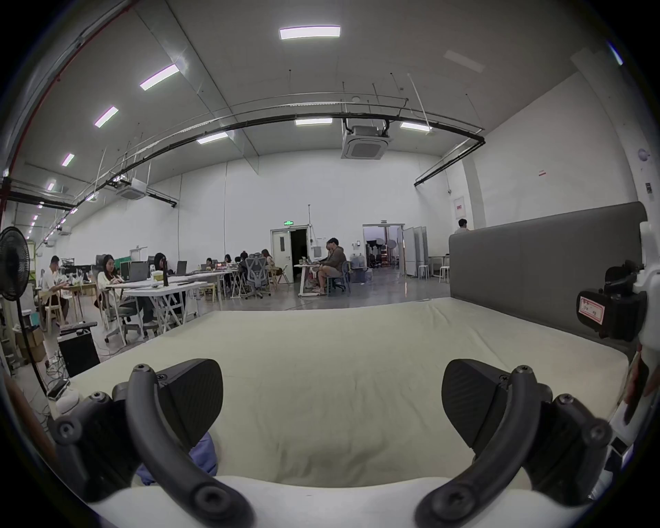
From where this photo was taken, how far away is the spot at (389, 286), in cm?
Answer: Approx. 533.8 cm.
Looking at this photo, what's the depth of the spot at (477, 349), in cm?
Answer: Approx. 55.6 cm.
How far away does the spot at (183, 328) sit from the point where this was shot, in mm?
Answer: Approx. 941 mm.
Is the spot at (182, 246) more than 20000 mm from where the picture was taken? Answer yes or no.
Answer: No.
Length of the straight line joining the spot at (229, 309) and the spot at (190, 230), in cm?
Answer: Approx. 558.3 cm.
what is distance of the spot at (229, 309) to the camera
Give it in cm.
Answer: Approx. 347.9 cm.
